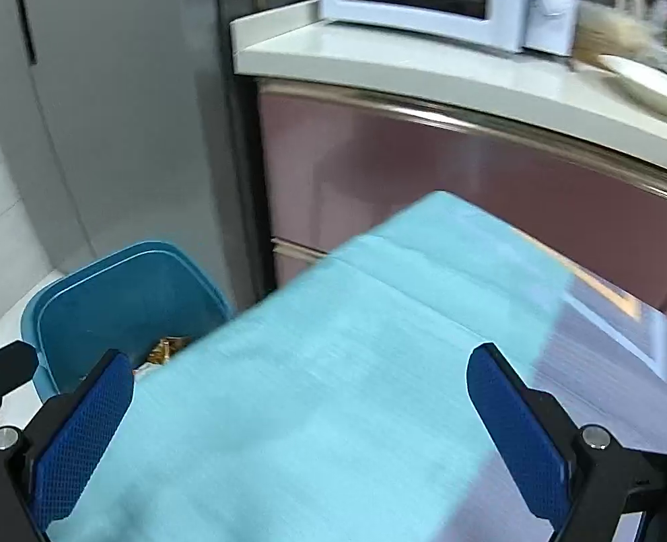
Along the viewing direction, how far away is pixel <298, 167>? The camera is 683 millimeters from pixel <298, 167>.
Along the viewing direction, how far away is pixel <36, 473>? The camera is 61 millimeters from pixel <36, 473>.
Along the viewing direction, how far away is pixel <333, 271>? The camera is 329 millimeters from pixel <333, 271>.
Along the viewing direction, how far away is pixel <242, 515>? The camera is 193 millimeters from pixel <242, 515>.
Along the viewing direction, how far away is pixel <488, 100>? The camera is 471 millimeters from pixel <488, 100>.
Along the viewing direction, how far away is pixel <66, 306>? The camera is 380 millimeters from pixel <66, 306>.
